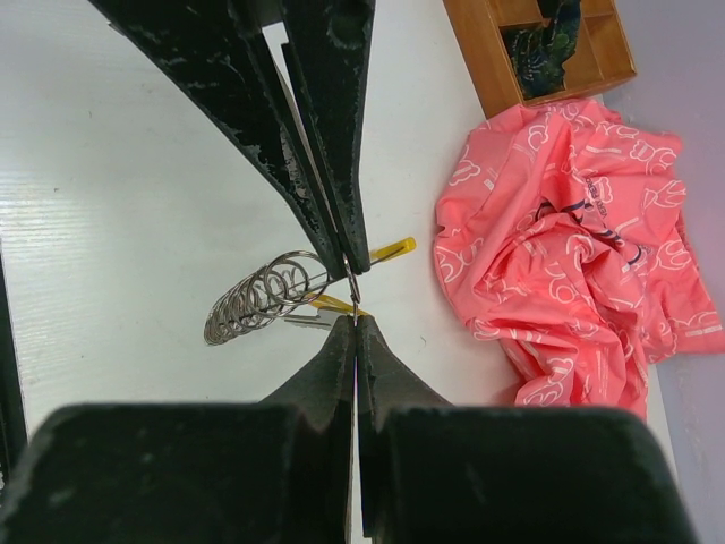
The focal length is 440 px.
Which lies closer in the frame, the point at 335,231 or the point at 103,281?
the point at 335,231

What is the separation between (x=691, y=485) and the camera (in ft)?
2.007

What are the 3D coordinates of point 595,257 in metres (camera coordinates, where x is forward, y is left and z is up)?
(0.414, -0.219, 0.015)

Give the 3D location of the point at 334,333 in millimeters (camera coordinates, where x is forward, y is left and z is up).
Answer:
(124, 8, -17)

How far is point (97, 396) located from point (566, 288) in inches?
15.87

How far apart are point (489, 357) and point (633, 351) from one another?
0.153 m

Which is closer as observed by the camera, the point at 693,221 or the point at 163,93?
the point at 163,93

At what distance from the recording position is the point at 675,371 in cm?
61.3

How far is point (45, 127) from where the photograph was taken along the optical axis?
287 mm

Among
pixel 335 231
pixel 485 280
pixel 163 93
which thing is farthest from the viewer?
pixel 485 280

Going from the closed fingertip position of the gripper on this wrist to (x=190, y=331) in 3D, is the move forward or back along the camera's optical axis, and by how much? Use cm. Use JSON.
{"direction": "forward", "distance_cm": 16.7}

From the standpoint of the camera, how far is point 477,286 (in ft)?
1.320

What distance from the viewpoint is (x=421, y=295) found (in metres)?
0.422

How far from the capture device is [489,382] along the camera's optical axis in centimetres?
45.2

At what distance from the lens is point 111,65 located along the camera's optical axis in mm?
311

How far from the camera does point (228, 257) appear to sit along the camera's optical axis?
13.22 inches

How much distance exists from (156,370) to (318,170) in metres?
0.251

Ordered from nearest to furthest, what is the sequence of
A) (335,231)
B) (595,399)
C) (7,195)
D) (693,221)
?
1. (335,231)
2. (7,195)
3. (595,399)
4. (693,221)

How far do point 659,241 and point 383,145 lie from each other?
418 mm

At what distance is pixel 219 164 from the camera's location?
340mm

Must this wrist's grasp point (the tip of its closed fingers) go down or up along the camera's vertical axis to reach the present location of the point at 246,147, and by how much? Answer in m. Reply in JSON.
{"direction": "up", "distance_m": 0.045}

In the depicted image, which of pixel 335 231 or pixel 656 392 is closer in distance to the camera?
pixel 335 231

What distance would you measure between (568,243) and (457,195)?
0.111 m

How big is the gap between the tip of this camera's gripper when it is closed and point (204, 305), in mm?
208

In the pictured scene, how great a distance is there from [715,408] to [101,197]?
74.2cm

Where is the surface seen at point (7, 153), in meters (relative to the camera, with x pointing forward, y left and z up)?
(0.276, 0.224, 0.075)

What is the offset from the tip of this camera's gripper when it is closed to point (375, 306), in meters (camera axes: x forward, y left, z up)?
(0.246, -0.014, -0.013)
